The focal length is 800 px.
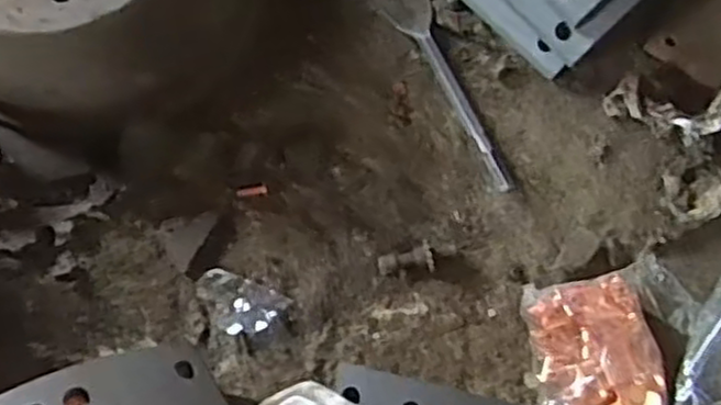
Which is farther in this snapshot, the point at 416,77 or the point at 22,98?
the point at 416,77

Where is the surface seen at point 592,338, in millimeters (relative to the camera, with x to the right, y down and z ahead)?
(186, 109, 638)

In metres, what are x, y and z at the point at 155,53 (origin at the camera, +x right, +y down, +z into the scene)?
(-0.159, -0.116, 0.623)

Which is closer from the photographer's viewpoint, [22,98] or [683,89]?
[22,98]

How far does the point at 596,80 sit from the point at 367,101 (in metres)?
0.209

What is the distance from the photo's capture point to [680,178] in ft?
2.265

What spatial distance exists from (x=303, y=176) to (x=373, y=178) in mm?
61

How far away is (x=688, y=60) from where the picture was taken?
713mm

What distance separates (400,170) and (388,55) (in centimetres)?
10.9

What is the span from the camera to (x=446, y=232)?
0.690 m

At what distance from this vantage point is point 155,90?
641 mm

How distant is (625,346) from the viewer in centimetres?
63.9

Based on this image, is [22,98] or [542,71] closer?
[22,98]

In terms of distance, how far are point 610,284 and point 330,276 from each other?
0.234 m

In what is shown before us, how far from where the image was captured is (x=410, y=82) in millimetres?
725

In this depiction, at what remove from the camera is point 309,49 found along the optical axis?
2.389 feet

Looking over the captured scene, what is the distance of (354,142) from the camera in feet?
2.372

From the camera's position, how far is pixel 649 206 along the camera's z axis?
691 mm

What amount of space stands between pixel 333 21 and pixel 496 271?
0.273 meters

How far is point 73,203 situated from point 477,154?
0.351 meters

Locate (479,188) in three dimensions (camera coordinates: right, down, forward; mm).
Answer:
(104, -12, 697)
